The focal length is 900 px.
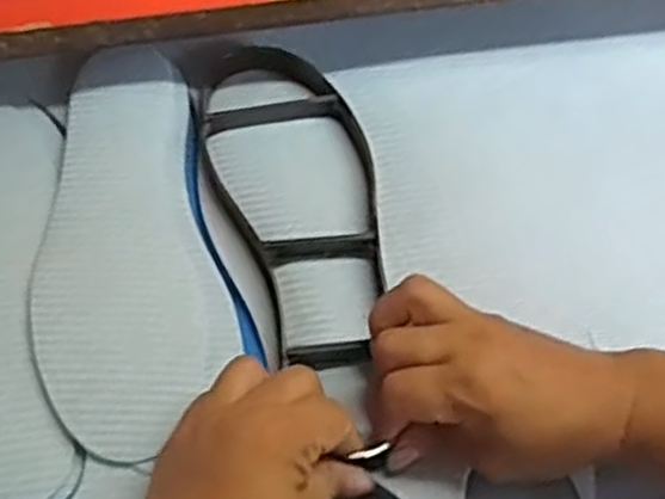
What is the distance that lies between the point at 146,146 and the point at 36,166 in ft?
0.22

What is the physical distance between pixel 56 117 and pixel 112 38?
7.1cm

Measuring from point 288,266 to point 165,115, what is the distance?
0.13 m

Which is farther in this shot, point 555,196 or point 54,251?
point 555,196

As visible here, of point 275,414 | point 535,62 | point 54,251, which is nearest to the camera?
point 275,414

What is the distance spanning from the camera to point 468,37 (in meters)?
0.76

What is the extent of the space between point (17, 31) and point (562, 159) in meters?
0.35

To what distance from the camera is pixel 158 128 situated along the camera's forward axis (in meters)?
0.54

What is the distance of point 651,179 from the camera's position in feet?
2.00

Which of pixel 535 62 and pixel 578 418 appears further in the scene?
pixel 535 62

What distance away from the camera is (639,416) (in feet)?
1.33

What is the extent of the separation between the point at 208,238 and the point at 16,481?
16.6cm

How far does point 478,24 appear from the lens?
768 mm

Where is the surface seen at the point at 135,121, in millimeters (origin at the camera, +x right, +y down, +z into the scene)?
(-119, -77, 540)

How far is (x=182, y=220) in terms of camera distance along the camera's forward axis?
51.3 centimetres

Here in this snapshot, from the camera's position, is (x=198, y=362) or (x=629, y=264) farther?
(x=629, y=264)

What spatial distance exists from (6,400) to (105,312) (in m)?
0.07

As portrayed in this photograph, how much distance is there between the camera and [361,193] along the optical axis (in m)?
0.53

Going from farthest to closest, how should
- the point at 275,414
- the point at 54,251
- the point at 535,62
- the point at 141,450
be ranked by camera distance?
the point at 535,62 > the point at 54,251 > the point at 141,450 > the point at 275,414

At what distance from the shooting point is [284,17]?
53.0cm

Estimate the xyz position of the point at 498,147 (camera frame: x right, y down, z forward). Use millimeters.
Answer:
(107, -66, 585)

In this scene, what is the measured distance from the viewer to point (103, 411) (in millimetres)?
460

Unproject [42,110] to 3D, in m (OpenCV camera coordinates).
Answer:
(-0.180, -0.086, 0.555)
